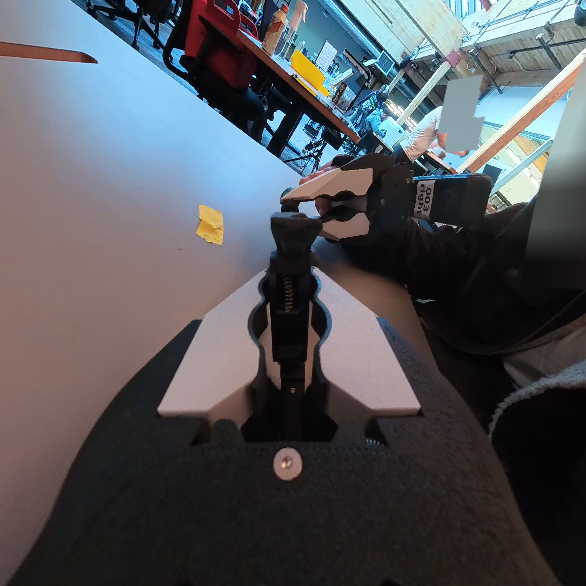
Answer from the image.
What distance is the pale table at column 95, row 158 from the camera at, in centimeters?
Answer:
Approx. 21.8 cm
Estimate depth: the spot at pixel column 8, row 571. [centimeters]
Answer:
Approx. 8.1 cm
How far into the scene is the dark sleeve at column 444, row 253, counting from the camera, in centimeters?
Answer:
Approx. 43.0 cm
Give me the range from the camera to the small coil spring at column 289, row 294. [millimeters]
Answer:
Approx. 122 mm
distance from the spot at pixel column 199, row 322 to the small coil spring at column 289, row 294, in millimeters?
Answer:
Approx. 46 mm
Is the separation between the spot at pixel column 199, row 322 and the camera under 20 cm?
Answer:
Yes
